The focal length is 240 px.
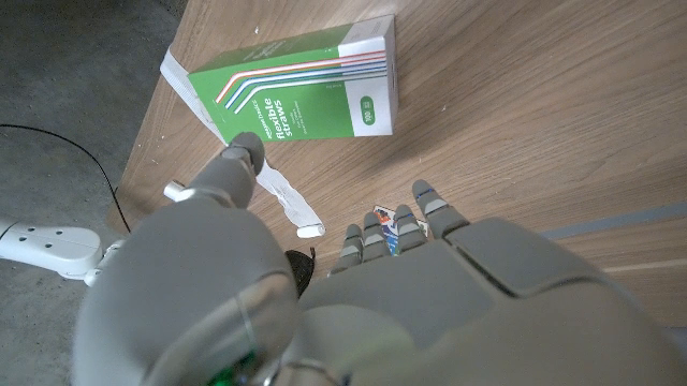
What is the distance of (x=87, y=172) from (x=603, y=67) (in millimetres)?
1213

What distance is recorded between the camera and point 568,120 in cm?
22.7

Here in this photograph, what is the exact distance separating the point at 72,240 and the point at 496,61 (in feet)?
2.374

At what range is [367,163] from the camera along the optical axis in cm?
32.4

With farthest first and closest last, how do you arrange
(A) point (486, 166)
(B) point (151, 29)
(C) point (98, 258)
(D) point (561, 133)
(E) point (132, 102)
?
(B) point (151, 29) > (E) point (132, 102) > (C) point (98, 258) > (A) point (486, 166) > (D) point (561, 133)

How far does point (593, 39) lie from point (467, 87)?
0.088 m

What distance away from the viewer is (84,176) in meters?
0.791

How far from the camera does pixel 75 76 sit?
83.8cm

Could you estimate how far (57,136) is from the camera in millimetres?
766

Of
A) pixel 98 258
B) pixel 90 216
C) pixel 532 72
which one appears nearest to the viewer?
pixel 532 72

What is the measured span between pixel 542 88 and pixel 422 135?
0.357 ft

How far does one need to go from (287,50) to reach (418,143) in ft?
0.552

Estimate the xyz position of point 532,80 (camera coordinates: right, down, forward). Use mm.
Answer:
(174, -97, 214)

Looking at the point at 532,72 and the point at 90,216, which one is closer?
the point at 532,72

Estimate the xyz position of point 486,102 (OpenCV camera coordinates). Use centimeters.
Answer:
(14.6, -8.7, 23.6)

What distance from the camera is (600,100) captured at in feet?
0.690

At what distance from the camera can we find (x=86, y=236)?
0.478 metres

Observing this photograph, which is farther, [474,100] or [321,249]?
[321,249]

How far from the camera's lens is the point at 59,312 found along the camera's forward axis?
66.9cm

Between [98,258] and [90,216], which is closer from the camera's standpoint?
[98,258]

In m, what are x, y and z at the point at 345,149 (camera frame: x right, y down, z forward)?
(0.009, -0.060, 0.319)

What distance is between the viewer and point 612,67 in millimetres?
194

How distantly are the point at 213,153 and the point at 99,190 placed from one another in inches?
28.53
